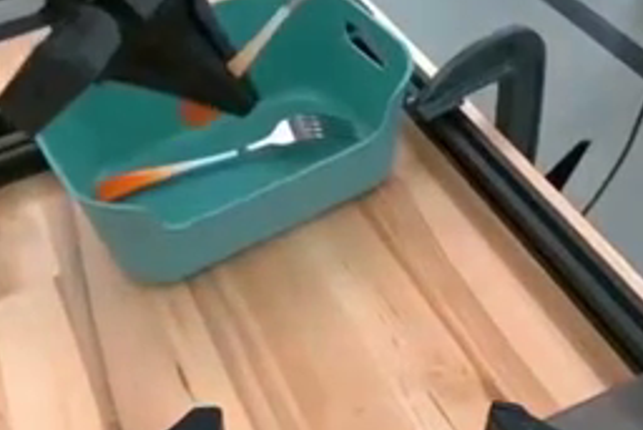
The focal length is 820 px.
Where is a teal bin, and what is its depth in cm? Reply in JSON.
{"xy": [332, 66], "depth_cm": 52.9}
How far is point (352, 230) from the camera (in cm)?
47.9
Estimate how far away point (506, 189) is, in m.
0.465
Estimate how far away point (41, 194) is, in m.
0.537
